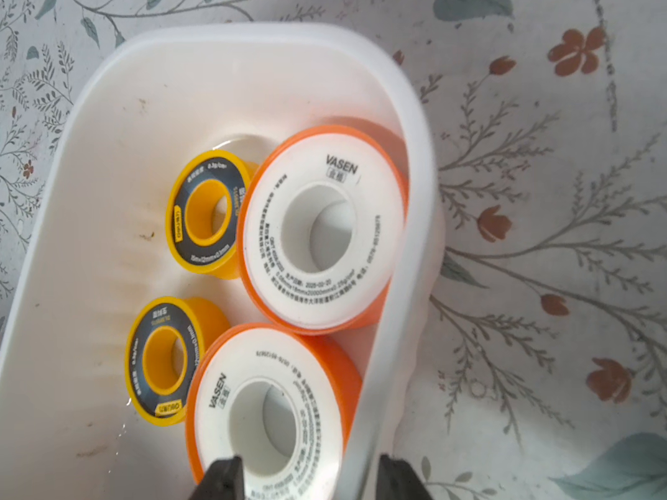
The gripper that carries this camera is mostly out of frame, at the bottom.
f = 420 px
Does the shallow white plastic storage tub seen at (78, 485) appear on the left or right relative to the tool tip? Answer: left
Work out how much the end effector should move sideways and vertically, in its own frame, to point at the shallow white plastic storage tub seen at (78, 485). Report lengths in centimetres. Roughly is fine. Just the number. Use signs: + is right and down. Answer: (-12, 11)
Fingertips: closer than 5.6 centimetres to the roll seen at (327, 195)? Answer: No
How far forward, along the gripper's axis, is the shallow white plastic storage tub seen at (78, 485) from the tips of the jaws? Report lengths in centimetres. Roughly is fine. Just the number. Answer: 8
